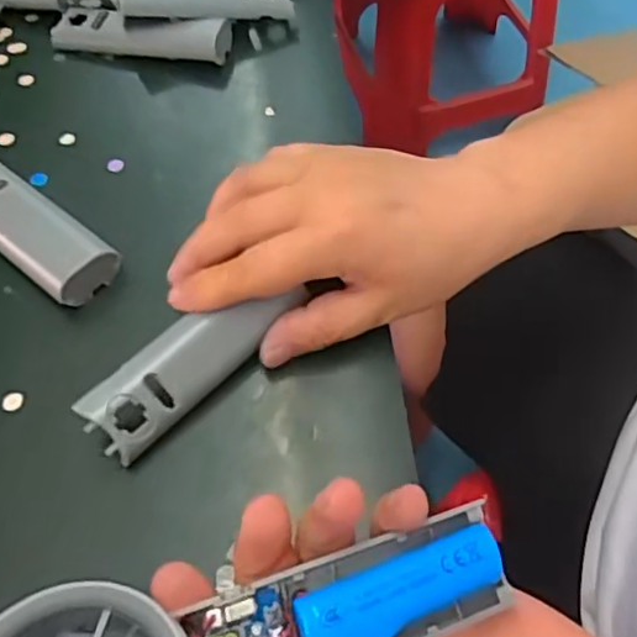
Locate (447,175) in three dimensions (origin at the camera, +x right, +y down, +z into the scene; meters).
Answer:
(0.062, -0.068, 0.320)

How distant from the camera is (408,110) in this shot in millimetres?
1261

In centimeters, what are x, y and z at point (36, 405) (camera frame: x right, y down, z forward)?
(-11.8, 3.4, 33.9)

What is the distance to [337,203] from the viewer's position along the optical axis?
11.82 inches

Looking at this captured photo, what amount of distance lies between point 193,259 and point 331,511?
5.77 inches

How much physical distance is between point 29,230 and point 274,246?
13.6cm

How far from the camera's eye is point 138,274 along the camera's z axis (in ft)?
1.208

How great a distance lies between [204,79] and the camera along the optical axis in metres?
0.437

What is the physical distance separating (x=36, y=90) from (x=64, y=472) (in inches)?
9.24

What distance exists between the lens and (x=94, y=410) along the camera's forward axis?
307mm

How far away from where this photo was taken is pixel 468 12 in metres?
1.416

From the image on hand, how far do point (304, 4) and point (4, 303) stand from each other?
271 millimetres

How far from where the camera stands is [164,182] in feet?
1.294

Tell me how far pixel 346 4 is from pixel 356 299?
4.171 ft

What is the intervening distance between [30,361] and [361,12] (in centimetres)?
129.4

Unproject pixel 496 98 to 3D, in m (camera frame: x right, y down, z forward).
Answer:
(0.340, -0.422, 1.248)

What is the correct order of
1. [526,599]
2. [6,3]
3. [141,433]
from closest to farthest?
[526,599], [141,433], [6,3]

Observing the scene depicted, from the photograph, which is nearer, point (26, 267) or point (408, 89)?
point (26, 267)

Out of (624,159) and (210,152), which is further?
(210,152)

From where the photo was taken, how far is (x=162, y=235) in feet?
1.237

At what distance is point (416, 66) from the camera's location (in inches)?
49.32

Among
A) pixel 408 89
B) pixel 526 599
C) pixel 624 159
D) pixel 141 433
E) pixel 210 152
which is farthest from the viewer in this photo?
pixel 408 89

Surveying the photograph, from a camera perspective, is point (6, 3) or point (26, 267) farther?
point (6, 3)
